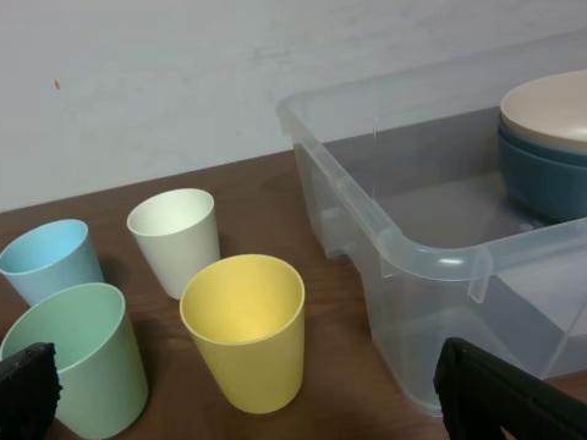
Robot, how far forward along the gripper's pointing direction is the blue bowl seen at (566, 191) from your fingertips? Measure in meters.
0.217 meters
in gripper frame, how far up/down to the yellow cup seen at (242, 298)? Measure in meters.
down 0.102 meters
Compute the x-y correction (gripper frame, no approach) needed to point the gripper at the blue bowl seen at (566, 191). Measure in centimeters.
right 25.7 centimeters and down 4.2 centimeters
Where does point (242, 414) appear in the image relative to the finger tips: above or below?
below
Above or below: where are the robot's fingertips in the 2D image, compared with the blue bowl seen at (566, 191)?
below
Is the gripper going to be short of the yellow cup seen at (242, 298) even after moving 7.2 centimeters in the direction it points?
yes
